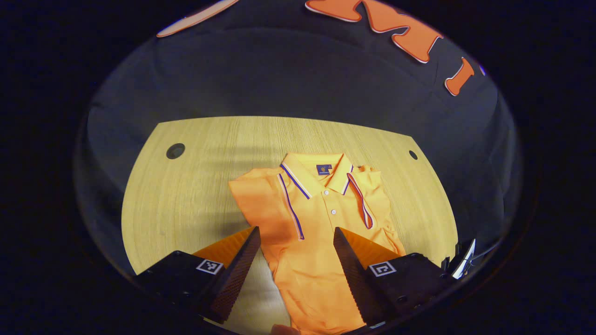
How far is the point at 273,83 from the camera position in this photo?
1.036 feet

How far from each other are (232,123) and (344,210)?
418mm

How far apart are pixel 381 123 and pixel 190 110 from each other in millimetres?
674

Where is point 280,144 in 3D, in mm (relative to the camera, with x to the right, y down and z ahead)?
(-48, -84, 401)

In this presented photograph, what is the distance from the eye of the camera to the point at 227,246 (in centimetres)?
10.0

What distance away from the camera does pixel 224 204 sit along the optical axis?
10.62 inches

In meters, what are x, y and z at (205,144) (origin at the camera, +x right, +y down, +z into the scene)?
(-0.251, -0.080, 0.345)

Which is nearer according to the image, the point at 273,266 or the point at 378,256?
the point at 378,256

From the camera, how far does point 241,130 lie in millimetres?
403

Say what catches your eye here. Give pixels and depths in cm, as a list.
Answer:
- shirt (321, 223): 28.3 cm

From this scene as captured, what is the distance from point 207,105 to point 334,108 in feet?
1.274

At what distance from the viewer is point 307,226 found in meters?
0.274

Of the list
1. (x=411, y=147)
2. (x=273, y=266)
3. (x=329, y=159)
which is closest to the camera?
(x=273, y=266)

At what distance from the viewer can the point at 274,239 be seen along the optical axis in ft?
0.800

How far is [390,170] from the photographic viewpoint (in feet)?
1.376

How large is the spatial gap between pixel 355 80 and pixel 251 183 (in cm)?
39.5

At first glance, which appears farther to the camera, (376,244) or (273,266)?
(273,266)

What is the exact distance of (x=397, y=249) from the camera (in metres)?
0.247
